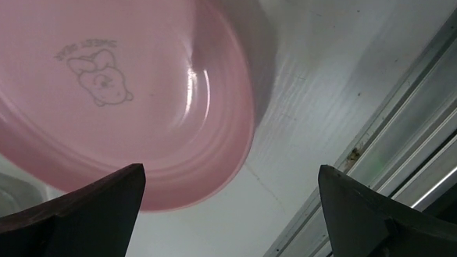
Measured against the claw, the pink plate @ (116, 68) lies left.
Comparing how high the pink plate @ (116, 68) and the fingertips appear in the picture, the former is higher.
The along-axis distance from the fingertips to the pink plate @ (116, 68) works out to 2.6 in.
